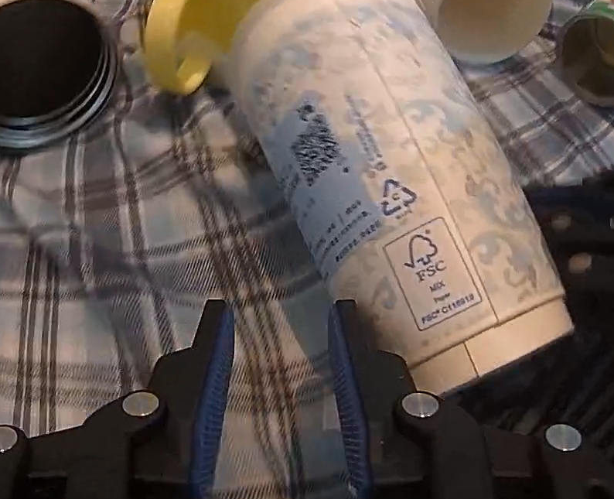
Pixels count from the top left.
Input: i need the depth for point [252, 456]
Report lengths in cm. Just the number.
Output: 14.5
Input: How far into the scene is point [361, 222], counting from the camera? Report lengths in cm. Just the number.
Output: 12.8
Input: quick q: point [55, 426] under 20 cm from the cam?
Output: yes
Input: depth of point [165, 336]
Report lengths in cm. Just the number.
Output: 15.0
